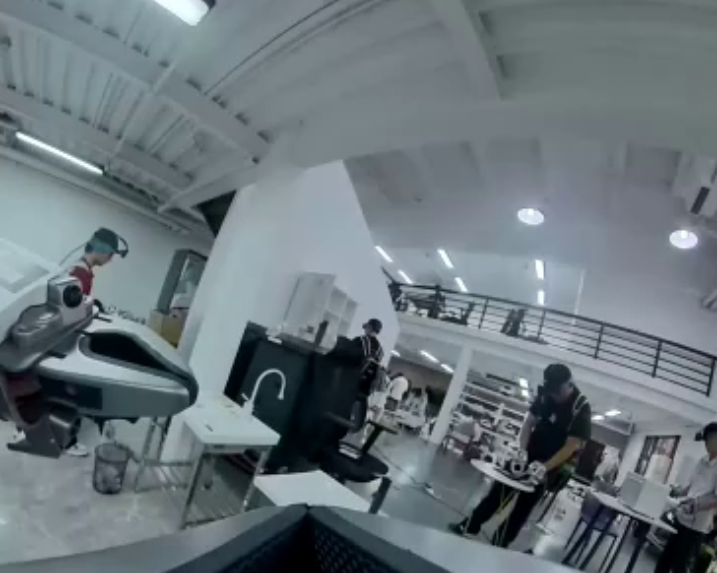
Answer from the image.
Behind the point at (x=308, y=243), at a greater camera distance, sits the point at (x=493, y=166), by 1.9 meters.
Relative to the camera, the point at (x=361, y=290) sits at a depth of 4.7 meters.
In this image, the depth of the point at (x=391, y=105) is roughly 1.7 meters.
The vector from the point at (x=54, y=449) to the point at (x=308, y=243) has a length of 3.5 meters.
